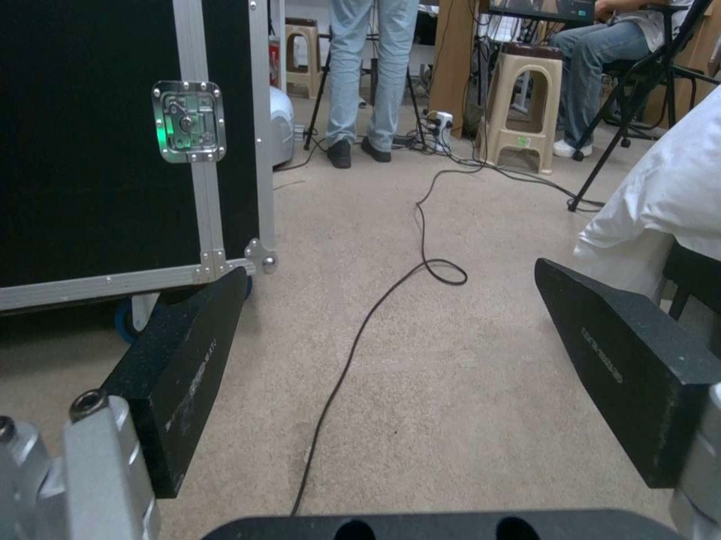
How far does point (598,202) lie from the point of view of this shot?
A. 0.70 m
B. 1.49 m
C. 2.17 m
D. 1.02 m
B. 1.49 m
Report the depth value at point (512,361).
A. 0.78 m
B. 0.21 m
C. 0.33 m
D. 0.50 m
A. 0.78 m
Please compare point (541,401) and point (552,240) and say which is nearer to the camera.
A. point (541,401)
B. point (552,240)
A. point (541,401)
point (373,123) or point (567,127) nearer to camera
A. point (567,127)
B. point (373,123)
B. point (373,123)
Is the separation between point (266,220) and the camera under 1 m?
A. No
B. Yes
B. Yes
